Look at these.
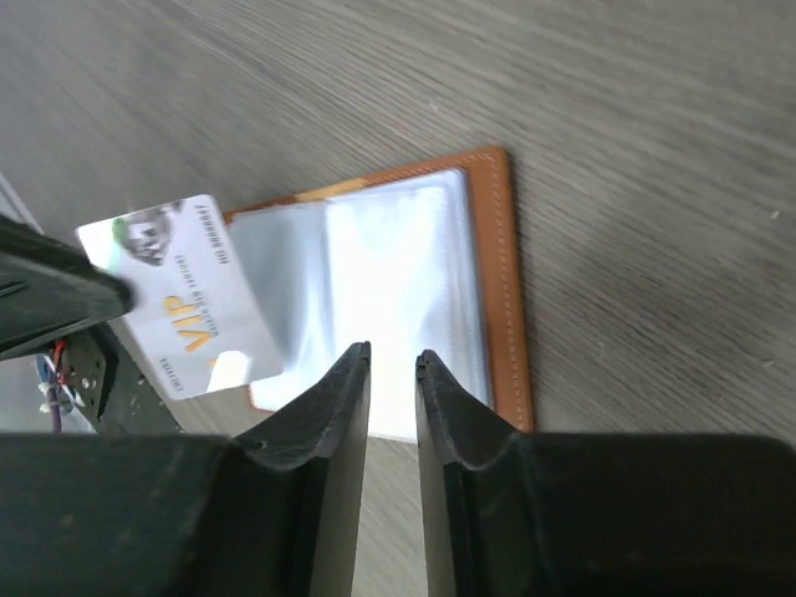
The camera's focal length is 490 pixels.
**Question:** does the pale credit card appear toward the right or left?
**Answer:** left

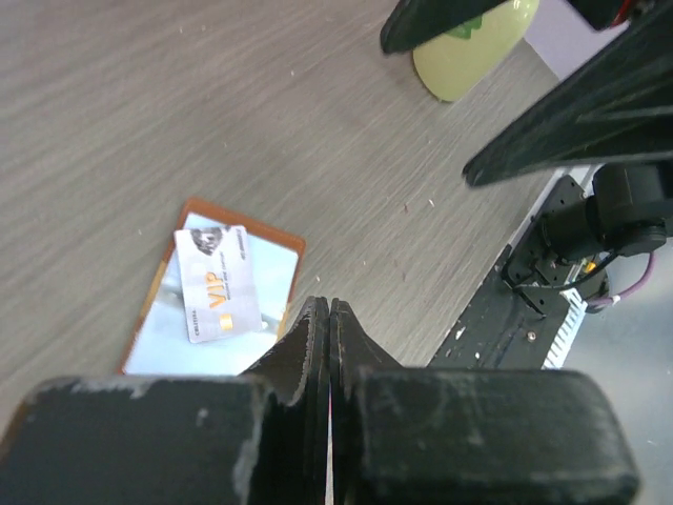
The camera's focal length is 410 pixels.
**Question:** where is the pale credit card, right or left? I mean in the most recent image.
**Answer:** left

